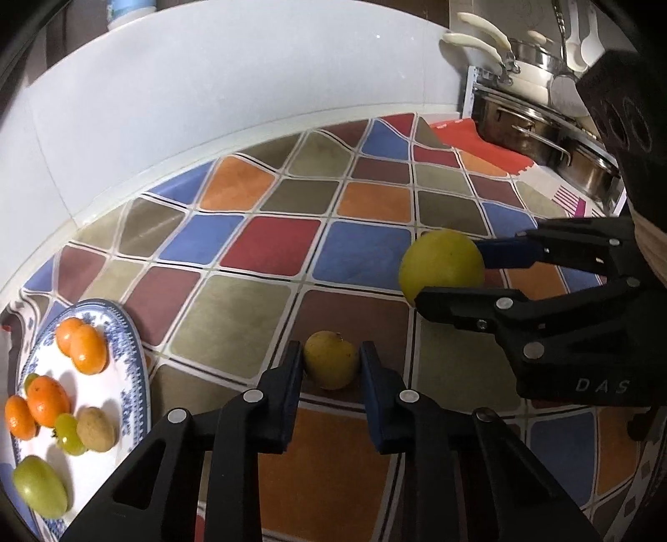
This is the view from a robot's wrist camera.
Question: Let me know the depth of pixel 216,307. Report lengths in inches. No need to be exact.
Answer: About 6 in from the camera.

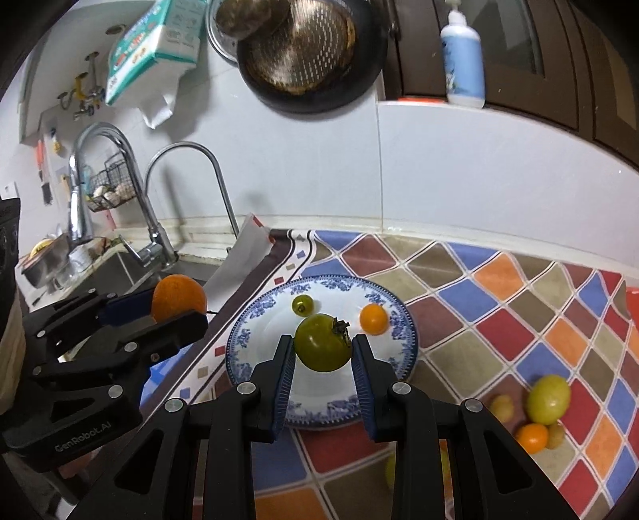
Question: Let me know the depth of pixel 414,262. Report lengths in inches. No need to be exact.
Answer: About 14 in from the camera.

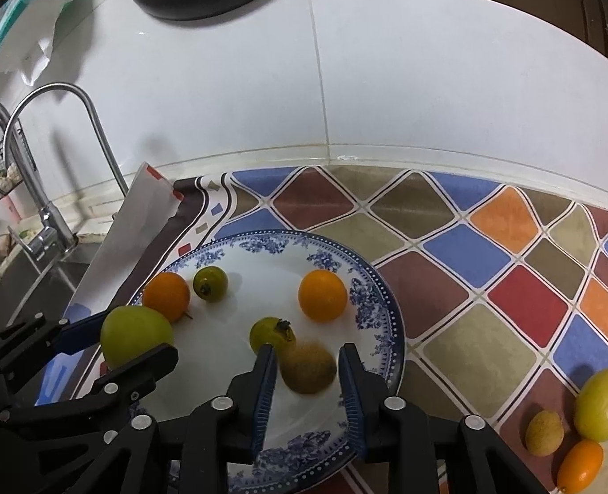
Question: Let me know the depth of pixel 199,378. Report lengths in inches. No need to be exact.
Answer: About 6 in from the camera.

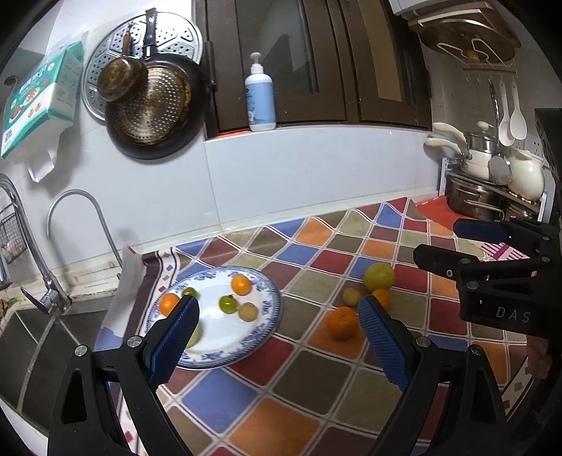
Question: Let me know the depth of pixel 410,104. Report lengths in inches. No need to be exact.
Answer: About 20 in from the camera.

